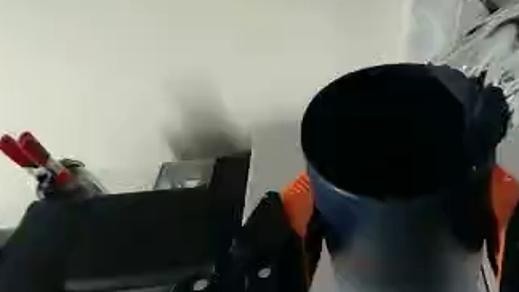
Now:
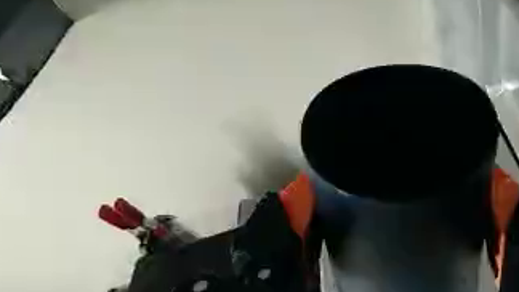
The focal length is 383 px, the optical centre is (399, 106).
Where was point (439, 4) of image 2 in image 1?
[419, 12]
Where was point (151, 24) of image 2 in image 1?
out of view
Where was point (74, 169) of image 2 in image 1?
out of view
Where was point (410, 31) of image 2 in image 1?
[387, 30]
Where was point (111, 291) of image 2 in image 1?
out of view
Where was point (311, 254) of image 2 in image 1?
on the gripper
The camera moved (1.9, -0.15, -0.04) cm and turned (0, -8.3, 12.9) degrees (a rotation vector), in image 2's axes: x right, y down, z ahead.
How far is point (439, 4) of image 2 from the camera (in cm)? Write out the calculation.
Same point in image 1: (419, 12)
Lens distortion: small
With the camera's turn undone = (419, 12) rotated by (0, 8.3, -12.9) degrees = (453, 2)
Disparity in x = 453 - 439 = 14 px
Pixels from centre = 453 - 399 = 54 px
Depth = (focal length * move right - pixels from centre * move ahead) / disparity = (383 * 1.9 - 54 * (-0.04)) / 14 = (727.7 - (-2.16)) / 14 = 729.86 / 14 = 52.1 cm
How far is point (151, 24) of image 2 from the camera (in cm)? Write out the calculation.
Same point in image 1: out of view, so can't triangulate
Depth by eye ~ 49.1 cm
